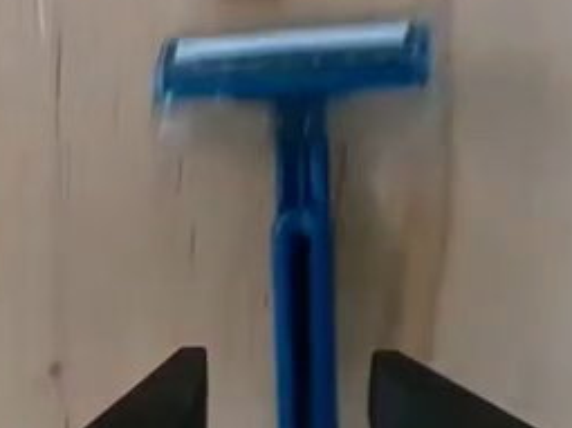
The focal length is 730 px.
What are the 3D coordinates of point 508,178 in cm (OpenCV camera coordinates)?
(3.9, -0.6, 13.2)

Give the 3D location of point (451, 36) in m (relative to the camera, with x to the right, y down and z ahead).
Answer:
(0.028, -0.030, 0.128)

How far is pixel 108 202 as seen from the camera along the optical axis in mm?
125

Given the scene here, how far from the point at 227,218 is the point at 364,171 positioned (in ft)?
0.082

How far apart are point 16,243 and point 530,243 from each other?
0.299 feet

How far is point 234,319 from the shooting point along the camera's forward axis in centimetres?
12.9

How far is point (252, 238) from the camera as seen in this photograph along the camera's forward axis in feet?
0.420

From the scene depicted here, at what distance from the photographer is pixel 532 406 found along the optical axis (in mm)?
137

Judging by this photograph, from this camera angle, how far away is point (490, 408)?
0.084 metres

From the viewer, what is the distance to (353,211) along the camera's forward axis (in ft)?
0.425

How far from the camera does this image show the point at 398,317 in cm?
13.2

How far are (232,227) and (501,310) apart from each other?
51mm

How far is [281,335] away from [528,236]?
0.048 metres

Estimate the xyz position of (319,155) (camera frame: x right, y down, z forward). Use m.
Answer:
(0.005, -0.009, 0.121)

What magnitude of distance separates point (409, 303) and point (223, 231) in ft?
0.118

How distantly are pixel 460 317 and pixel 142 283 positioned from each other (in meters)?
0.058

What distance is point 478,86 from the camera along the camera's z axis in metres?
0.129

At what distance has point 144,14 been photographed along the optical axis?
0.122 metres
